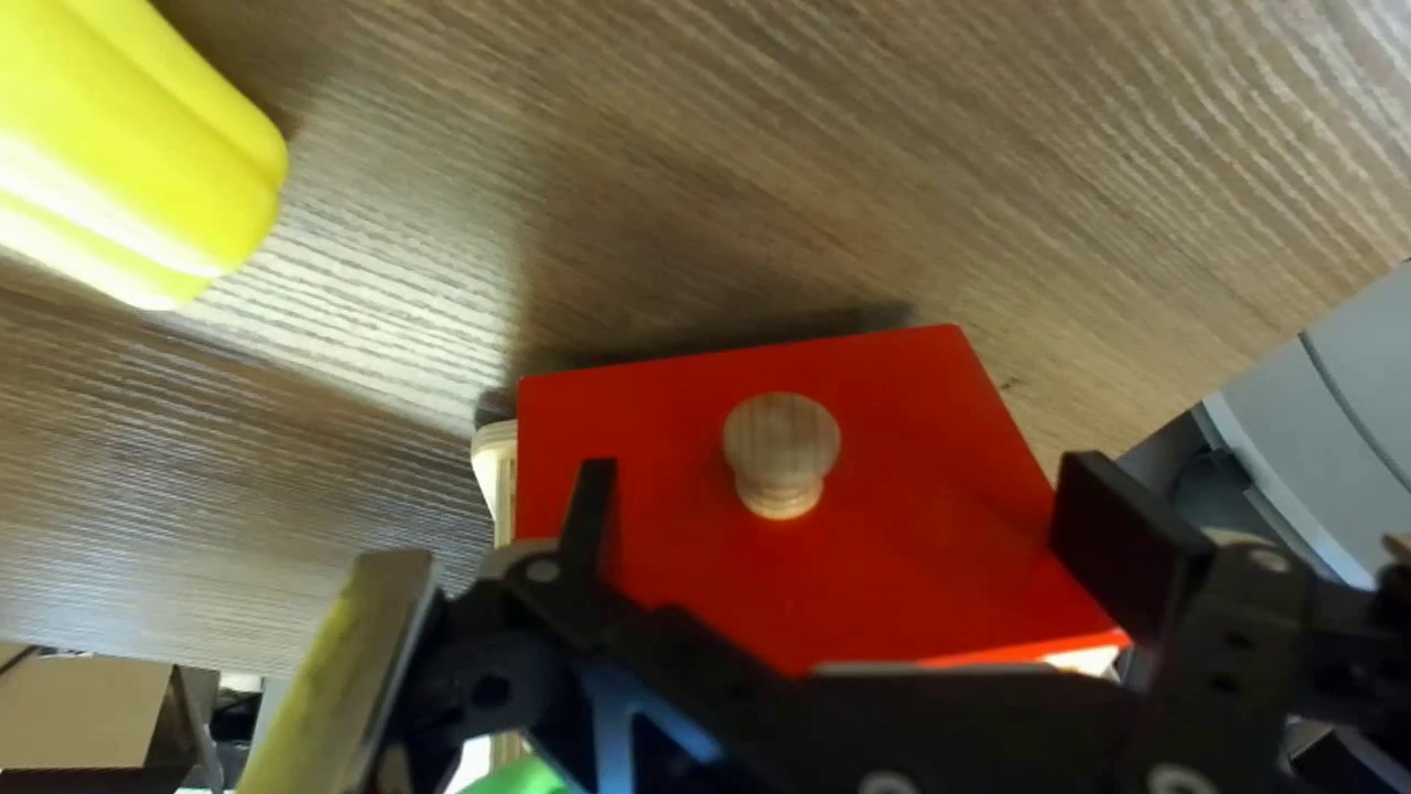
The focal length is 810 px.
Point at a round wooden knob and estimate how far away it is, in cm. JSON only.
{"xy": [779, 453], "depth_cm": 16.6}
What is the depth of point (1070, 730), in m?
0.09
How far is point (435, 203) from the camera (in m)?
0.19
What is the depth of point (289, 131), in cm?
17.1
